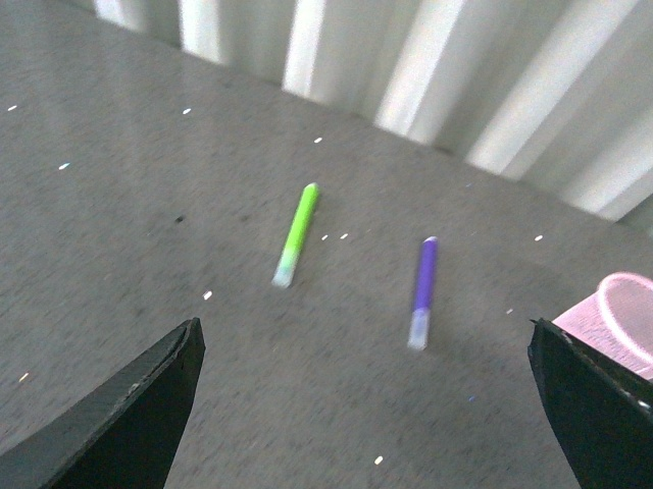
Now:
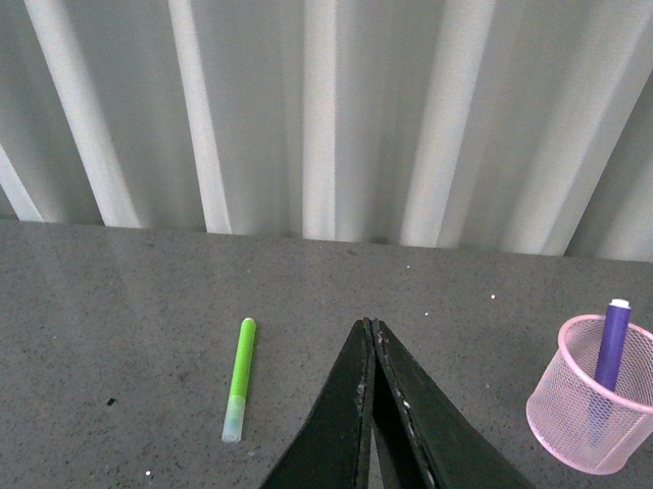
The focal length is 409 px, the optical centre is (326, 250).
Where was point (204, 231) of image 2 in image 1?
[280, 87]
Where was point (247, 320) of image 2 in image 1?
[312, 186]
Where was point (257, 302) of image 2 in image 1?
[322, 172]
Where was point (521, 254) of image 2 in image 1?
[578, 208]
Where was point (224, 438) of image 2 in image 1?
[275, 281]
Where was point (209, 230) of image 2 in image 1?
[286, 88]
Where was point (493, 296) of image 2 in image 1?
[538, 238]
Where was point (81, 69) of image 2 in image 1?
out of view
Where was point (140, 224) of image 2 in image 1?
[219, 60]
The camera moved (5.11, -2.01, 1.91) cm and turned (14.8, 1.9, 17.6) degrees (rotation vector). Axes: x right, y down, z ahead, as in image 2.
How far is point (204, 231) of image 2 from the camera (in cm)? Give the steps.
In image 1: (280, 87)
Lens distortion: small
Corrected for the turn = (280, 87) rotated by (-14.8, -1.9, -17.6) degrees = (240, 220)
Parallax in x = 240 - 204 = 36 px
Pixels from centre = 240 - 326 = -86 px
Depth = (focal length * move right - pixels from centre * move ahead) / parallax = (409 * 5.11 - (-86) * 1.91) / 36 = (2089.99 - (-164.26)) / 36 = 2254.25 / 36 = 62.6 cm
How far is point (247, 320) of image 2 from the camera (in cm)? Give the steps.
In image 1: (312, 186)
Lens distortion: small
Corrected for the turn = (312, 186) rotated by (-14.8, -1.9, -17.6) degrees = (296, 300)
Parallax in x = 296 - 247 = 49 px
Pixels from centre = 296 - 326 = -30 px
Depth = (focal length * move right - pixels from centre * move ahead) / parallax = (409 * 5.11 - (-30) * 1.91) / 49 = (2089.99 - (-57.3)) / 49 = 2147.29 / 49 = 43.8 cm
